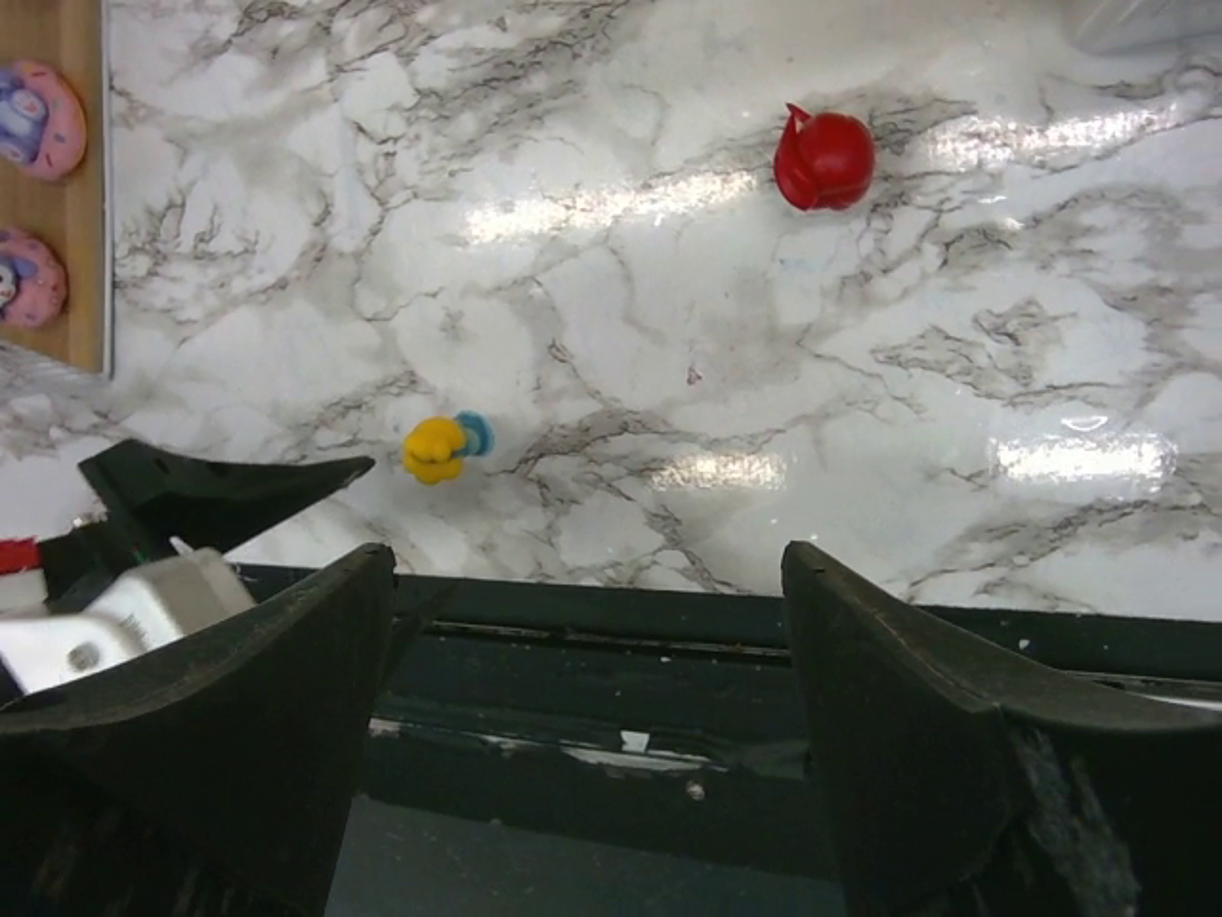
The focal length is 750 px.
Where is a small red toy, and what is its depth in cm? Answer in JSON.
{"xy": [825, 153], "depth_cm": 26.6}
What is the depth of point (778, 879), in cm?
40.0
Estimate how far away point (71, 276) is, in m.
0.457
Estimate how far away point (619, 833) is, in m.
0.429
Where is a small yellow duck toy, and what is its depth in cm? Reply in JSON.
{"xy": [440, 444], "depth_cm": 35.5}
